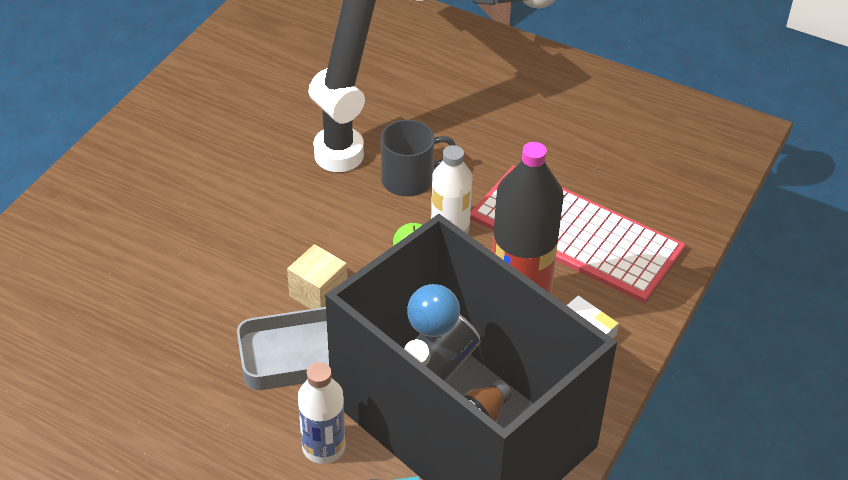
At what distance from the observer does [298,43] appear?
2.371m

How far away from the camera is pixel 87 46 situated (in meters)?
3.340

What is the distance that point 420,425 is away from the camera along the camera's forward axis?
1692mm

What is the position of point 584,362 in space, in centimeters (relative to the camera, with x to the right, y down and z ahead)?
(19.0, 14.5, 162.7)

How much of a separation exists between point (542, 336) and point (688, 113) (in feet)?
2.219

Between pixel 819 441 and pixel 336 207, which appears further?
pixel 819 441

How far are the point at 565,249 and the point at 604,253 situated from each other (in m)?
0.057

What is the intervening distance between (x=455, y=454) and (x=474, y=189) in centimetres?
58.1

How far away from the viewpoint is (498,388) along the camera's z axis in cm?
181.7

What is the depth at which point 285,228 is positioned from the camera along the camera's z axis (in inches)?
81.55

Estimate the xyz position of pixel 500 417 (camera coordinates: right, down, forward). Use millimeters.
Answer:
(102, 237, 1837)

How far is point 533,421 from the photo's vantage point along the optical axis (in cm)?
158.8

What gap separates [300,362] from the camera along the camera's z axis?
189.4 cm

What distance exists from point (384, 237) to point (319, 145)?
0.196 m

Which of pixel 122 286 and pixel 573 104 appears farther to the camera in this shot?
pixel 573 104

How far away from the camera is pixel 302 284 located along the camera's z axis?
6.352 feet

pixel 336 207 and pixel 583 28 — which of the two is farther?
pixel 583 28
